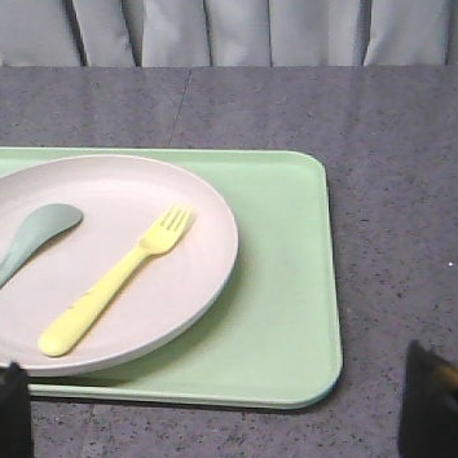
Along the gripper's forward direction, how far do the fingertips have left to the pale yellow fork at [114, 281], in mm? Approximately 304 millimetres.
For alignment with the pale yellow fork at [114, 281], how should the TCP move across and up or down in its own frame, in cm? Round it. Shift 6 centimetres left and 12 centimetres down.
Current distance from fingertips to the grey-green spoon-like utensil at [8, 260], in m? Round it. About 0.38 metres straight-line.
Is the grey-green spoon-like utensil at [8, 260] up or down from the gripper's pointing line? You'd move down.
